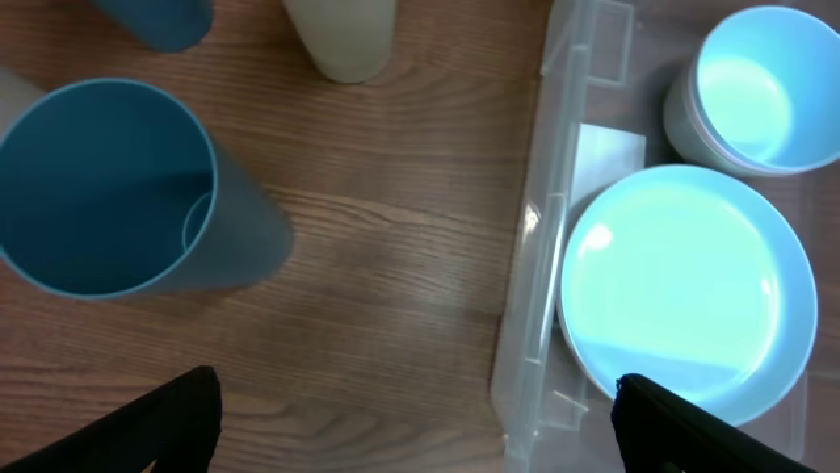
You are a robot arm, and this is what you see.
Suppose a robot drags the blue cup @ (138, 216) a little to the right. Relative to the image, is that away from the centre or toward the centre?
toward the centre
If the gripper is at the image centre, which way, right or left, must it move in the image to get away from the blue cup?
right
